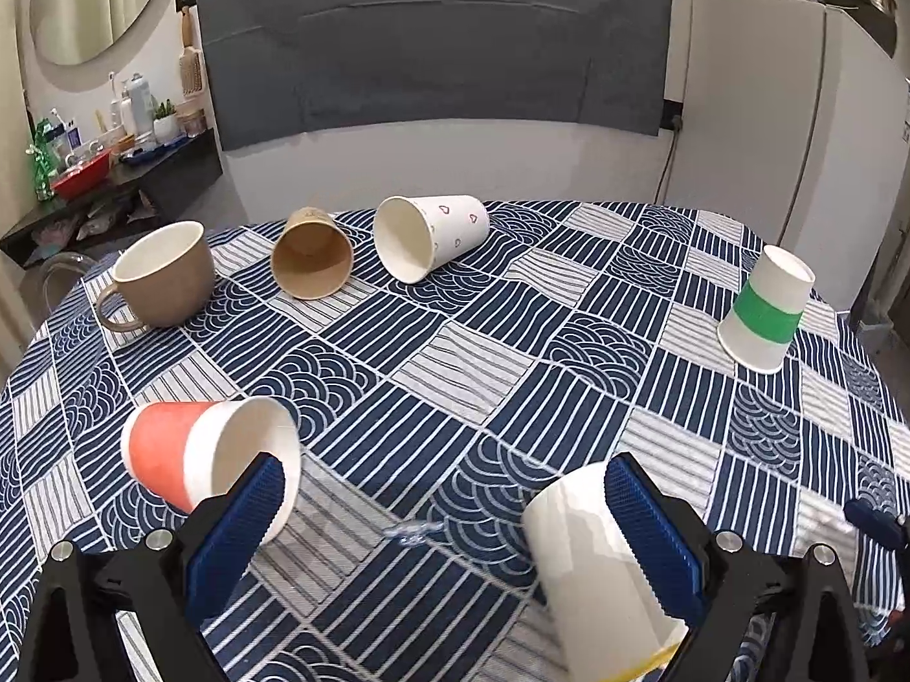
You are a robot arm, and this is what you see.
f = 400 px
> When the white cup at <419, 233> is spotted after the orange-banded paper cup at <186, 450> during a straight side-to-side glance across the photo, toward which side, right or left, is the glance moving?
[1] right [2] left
1
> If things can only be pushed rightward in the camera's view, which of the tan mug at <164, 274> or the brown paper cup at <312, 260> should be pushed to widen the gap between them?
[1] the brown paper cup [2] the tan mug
1
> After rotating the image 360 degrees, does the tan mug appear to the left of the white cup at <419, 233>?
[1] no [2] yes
2
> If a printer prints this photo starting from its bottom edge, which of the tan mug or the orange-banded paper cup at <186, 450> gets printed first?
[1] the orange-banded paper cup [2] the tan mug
1
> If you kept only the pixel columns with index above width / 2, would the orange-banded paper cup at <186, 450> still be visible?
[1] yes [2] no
2
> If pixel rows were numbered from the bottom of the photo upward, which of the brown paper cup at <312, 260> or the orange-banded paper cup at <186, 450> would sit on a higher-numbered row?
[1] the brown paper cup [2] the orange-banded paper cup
1
